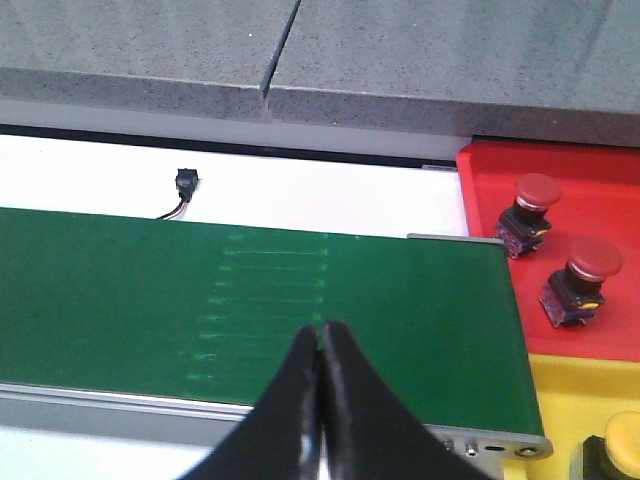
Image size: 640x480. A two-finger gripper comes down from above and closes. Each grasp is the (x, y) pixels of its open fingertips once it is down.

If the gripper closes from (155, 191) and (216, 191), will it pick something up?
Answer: No

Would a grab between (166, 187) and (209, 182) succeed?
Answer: Yes

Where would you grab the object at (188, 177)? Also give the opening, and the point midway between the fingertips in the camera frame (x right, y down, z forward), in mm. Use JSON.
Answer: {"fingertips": [[171, 184], [203, 186]], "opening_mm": 34, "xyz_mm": [-139, -47, 531]}

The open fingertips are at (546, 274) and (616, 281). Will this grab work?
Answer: Yes

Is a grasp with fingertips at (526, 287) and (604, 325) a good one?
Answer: No

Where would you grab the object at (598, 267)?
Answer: [[545, 260], [619, 298]]

